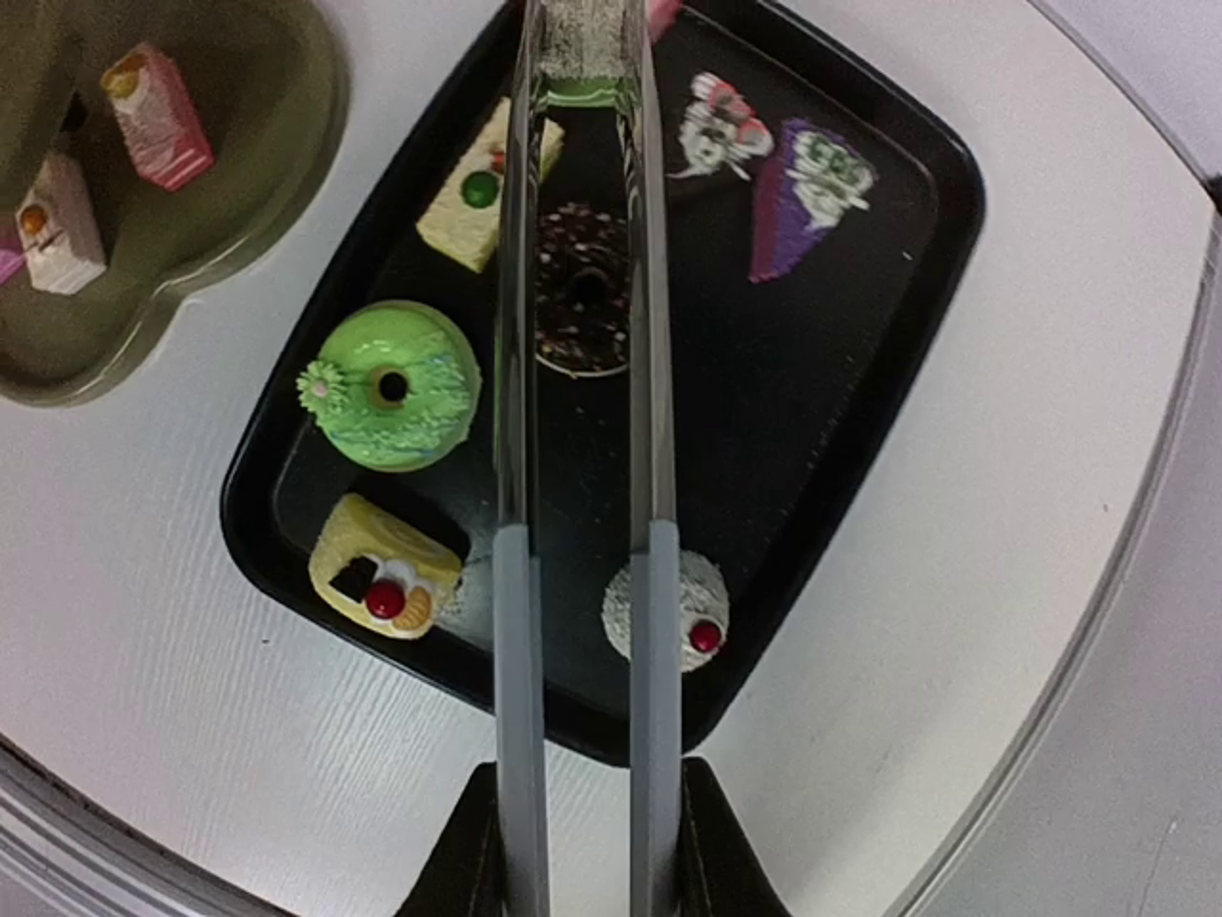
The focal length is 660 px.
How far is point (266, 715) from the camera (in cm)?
28.1
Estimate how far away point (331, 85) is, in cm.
24.1
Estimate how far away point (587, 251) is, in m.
0.24
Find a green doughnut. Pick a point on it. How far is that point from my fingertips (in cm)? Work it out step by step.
Where the fingertips would meet: pixel (593, 794), depth ≈ 9.3 cm
Green doughnut: pixel (396, 342), depth ≈ 23.8 cm
Ahead = object depth − fingertip depth = 23.8 − 9.3 = 14.5 cm
Right of the fingertips ≈ -7.5 cm
Down from the fingertips ≈ -9.6 cm
Straight-line distance = √(ahead² + right² + down²) = √(14.5² + (-7.5)² + (-9.6)²) = 18.9 cm
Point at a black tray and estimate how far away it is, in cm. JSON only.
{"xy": [795, 367], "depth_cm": 28.9}
